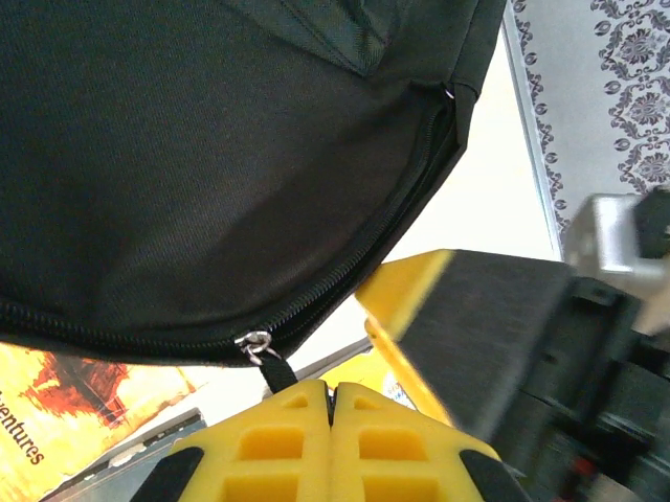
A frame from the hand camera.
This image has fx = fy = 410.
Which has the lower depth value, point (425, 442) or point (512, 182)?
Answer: point (425, 442)
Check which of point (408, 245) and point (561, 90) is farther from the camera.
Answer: point (561, 90)
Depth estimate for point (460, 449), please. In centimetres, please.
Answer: 6.3 cm
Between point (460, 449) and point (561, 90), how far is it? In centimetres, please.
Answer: 51.4 cm
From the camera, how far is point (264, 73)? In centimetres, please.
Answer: 23.0 cm
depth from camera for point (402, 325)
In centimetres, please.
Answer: 12.6 cm
